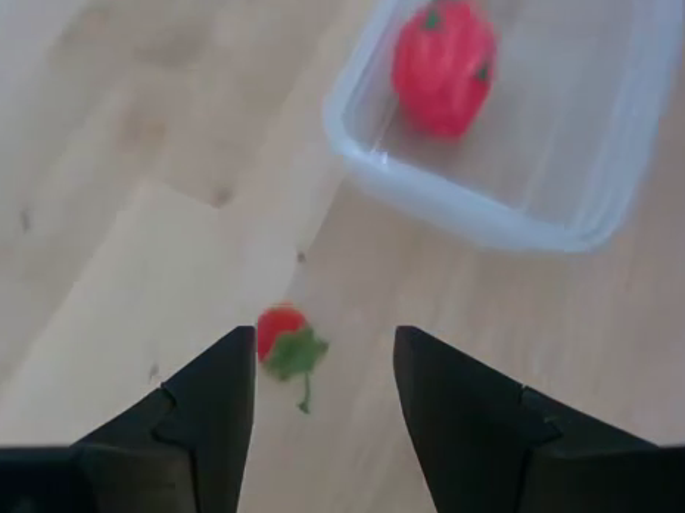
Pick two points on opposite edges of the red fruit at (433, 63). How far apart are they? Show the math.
Real span ~ 4.4 cm
Opposite edges: (395, 54), (491, 78)
Span in the image = sqrt((491 - 395)**2 + (78 - 54)**2) = 99 px
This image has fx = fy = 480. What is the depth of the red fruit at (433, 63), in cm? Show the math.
Depth = focal length * real span / span in the image = 480 * 4.4 / 99 = 21.3 cm
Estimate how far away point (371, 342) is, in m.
0.212
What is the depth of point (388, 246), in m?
0.227
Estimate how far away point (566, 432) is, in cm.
6.0
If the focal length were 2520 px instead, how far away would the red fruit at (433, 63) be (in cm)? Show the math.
Depth = focal length * real span / span in the image = 2520 * 4.4 / 99 = 112.0 cm
